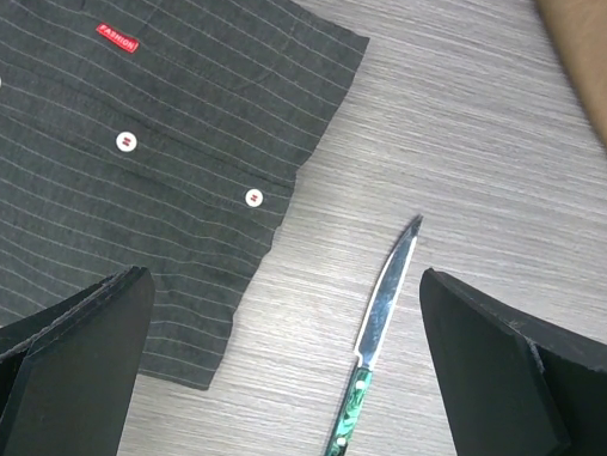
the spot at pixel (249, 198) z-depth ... 305 mm
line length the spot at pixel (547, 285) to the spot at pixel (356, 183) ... 169 mm
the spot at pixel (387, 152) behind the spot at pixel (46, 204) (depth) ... 66 mm
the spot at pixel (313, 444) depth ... 360 mm
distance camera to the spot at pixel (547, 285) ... 362 mm
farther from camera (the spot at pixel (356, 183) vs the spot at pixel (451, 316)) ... The spot at pixel (356, 183)
